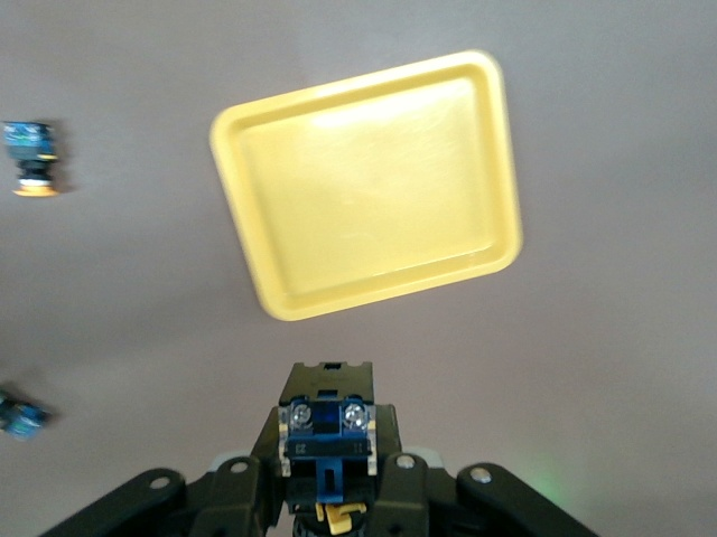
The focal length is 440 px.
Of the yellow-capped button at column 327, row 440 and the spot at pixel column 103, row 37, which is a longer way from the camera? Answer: The spot at pixel column 103, row 37
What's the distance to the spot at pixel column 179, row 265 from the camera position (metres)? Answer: 0.55 m
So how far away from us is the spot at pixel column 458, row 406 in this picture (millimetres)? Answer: 641 mm
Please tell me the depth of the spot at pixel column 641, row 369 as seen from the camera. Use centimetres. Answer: 65 cm
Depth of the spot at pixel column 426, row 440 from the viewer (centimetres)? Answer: 66 cm
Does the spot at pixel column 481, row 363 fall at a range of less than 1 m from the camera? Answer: Yes
